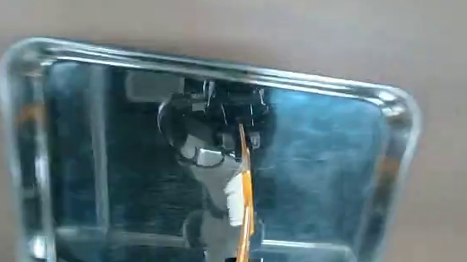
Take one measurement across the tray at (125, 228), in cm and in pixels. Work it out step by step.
Actual size ≈ 27.7 cm
Edge pixels: (10, 171), (387, 221)
Size in pixels = sqrt((387 - 10)^2 + (221 - 171)^2) = 380 px
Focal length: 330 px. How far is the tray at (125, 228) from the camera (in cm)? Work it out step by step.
Depth = focal length * actual size / size in pixels = 330 * 27.7 / 380 = 24.1 cm
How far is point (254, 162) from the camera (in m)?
0.24
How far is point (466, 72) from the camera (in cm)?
23.6
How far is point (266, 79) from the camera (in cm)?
22.2
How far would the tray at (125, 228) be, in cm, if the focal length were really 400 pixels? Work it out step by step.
Depth = focal length * actual size / size in pixels = 400 * 27.7 / 380 = 29.2 cm
